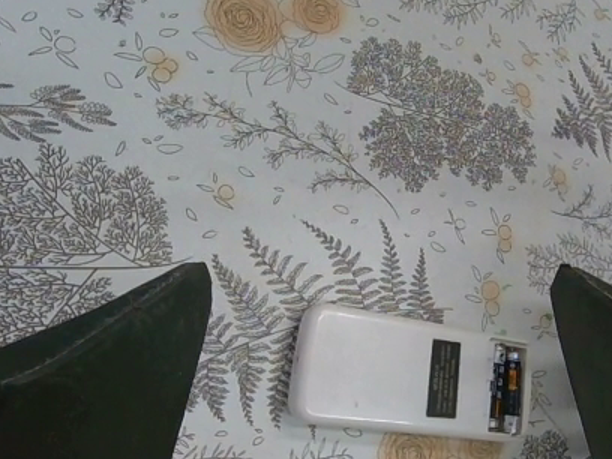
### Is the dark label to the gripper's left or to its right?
right

